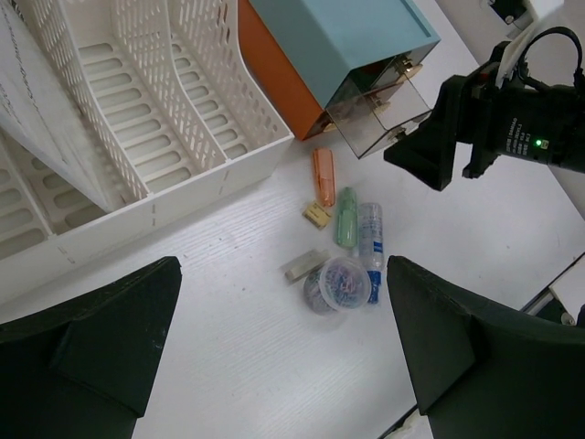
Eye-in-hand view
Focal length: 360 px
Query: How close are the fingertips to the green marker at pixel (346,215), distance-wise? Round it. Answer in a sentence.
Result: From the fingertips, the distance to the green marker at pixel (346,215) comes to 13 inches.
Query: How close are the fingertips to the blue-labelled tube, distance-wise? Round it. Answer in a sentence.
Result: From the fingertips, the distance to the blue-labelled tube comes to 13 inches.
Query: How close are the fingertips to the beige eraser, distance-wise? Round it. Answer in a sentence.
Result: From the fingertips, the distance to the beige eraser comes to 11 inches.
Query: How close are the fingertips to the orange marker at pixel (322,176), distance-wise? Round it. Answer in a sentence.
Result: From the fingertips, the distance to the orange marker at pixel (322,176) comes to 13 inches.
